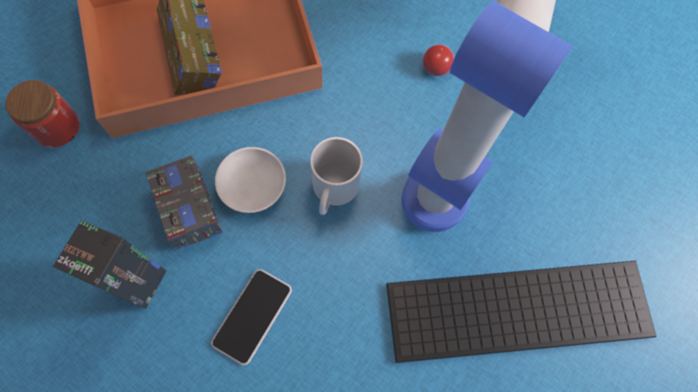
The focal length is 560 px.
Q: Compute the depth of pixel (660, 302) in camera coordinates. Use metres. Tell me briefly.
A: 0.958 metres from the camera.
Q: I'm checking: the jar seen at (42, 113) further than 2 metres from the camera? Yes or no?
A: no
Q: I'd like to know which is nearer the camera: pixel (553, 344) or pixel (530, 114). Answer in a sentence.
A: Pixel (553, 344) is nearer the lens.
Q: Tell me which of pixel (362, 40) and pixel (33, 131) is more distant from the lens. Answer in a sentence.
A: That's pixel (362, 40).
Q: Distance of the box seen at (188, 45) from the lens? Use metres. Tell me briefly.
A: Close to 0.999 metres.
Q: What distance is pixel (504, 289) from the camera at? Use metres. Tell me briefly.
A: Around 0.941 metres.
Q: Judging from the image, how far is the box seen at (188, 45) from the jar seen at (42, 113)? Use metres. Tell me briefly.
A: Around 0.268 metres.
